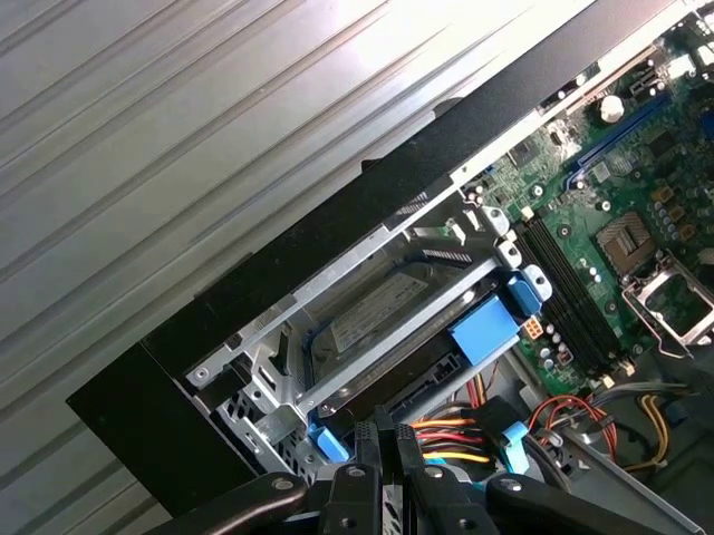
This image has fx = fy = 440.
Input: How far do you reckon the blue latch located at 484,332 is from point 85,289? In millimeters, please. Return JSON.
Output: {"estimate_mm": 287}
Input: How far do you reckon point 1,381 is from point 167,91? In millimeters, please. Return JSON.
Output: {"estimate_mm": 246}
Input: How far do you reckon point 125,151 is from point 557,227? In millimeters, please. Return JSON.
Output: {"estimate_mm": 333}
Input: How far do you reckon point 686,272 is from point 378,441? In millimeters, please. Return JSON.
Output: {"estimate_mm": 344}
